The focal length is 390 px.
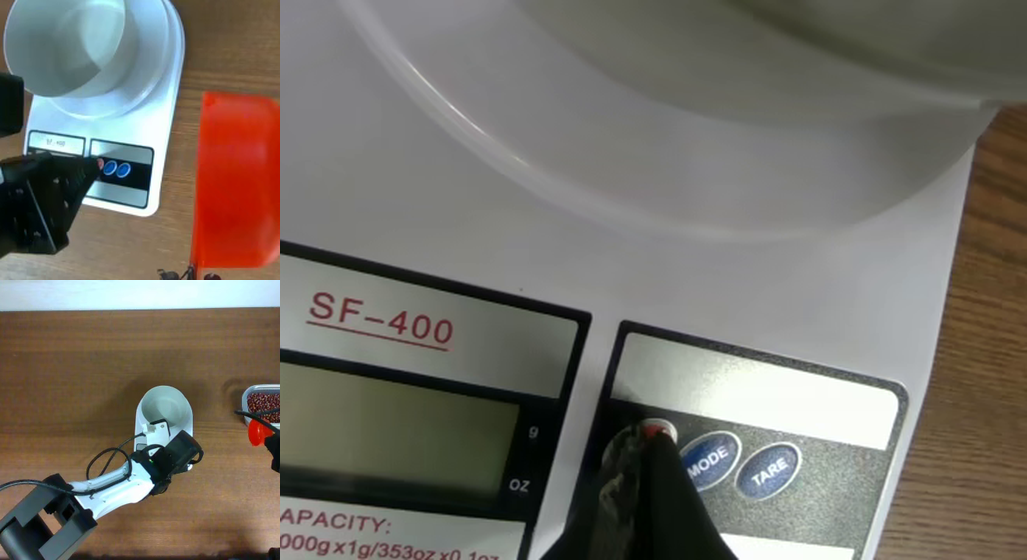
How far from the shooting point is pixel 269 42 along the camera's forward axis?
34.3cm

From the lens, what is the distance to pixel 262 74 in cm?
34.1

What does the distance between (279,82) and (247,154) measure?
264 millimetres

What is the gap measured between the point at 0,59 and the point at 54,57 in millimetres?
131

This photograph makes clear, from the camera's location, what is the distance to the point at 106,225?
0.385 m

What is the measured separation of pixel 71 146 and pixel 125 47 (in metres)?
0.119

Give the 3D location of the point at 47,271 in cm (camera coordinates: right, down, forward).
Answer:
(-9.0, 13.1, 40.6)

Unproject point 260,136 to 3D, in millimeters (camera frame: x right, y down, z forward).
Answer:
(30, -1, 94)

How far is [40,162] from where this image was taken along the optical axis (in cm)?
28.0

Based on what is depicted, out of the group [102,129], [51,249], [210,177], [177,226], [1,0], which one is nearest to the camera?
[210,177]

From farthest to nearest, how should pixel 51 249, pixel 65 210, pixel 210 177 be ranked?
pixel 65 210, pixel 51 249, pixel 210 177

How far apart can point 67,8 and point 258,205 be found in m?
0.340

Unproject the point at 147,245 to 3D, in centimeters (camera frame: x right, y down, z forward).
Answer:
(0.8, 9.7, 36.2)

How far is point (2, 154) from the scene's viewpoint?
1.500 ft

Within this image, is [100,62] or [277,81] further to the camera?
[100,62]

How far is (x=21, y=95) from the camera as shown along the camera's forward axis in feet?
0.981

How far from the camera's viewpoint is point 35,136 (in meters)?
0.414

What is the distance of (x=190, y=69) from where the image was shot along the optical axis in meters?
0.373

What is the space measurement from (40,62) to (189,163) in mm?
165

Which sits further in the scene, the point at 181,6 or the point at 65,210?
the point at 181,6

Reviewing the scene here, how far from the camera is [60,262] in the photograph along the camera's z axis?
40.1 centimetres

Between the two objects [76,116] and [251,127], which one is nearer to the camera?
[251,127]

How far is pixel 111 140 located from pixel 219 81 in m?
0.114
